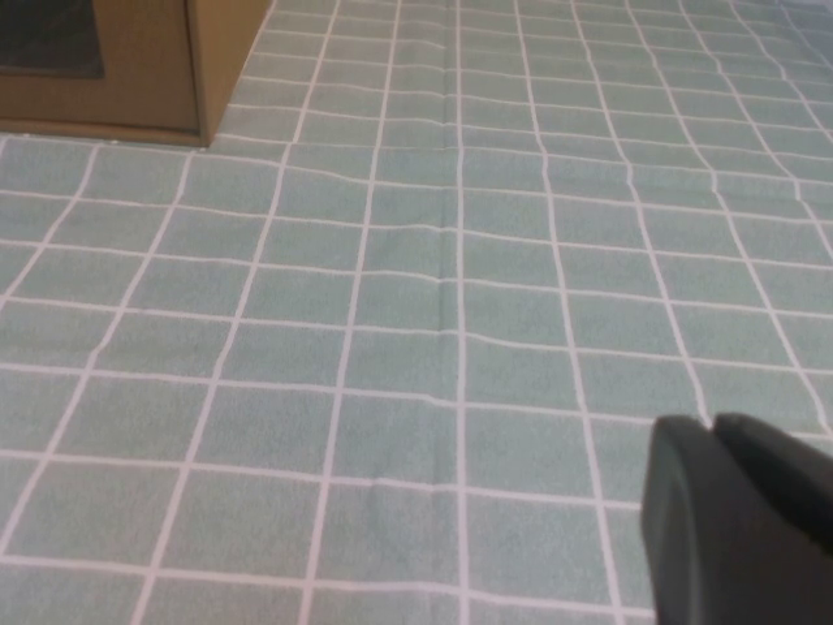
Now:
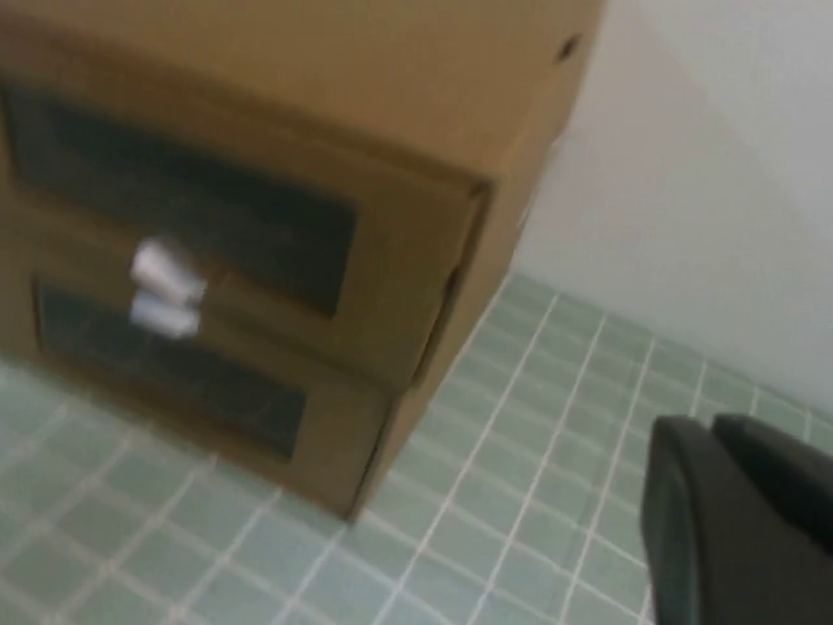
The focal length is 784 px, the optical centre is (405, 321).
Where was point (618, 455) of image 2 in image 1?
[460, 46]
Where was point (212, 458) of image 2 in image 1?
[23, 135]
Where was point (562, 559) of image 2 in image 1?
[441, 117]
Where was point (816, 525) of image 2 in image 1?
on the gripper
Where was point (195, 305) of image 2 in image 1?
out of view
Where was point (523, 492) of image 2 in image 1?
[380, 88]
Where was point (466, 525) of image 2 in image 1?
[332, 118]
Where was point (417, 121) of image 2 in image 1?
out of view
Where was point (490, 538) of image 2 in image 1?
[361, 120]
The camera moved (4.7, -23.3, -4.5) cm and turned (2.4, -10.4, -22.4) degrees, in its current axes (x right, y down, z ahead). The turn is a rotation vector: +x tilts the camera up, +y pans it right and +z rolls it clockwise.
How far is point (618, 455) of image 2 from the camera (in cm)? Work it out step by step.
In image 1: (460, 46)
Lens distortion: small
Without the rotation = (460, 46) rotated by (-2.4, 10.4, 22.4) degrees = (700, 142)
Shift in y = 142 − 455 = -313 px
Pixels from centre = 142 − 321 = -179 px
Depth = (focal length × move down − pixels from centre × move ahead) / shift = (784 × (-23.3) − (-179) × (-4.5)) / (-313) = (-18267.2 − 805.5) / (-313) = -19072.7 / (-313) = 60.9 cm
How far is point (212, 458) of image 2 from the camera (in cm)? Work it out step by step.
In image 1: (23, 135)
Lens distortion: small
Without the rotation = (23, 135) rotated by (-2.4, 10.4, 22.4) degrees = (271, 83)
Shift in y = 83 − 458 = -375 px
Pixels from centre = 83 − 321 = -238 px
Depth = (focal length × move down − pixels from centre × move ahead) / shift = (784 × (-23.3) − (-238) × (-4.5)) / (-375) = (-18267.2 − 1071) / (-375) = -19338.2 / (-375) = 51.6 cm
